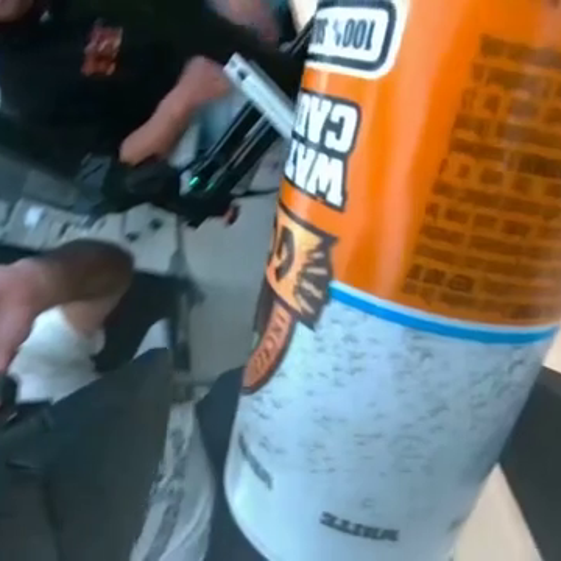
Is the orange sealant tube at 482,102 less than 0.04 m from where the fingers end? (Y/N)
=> N.
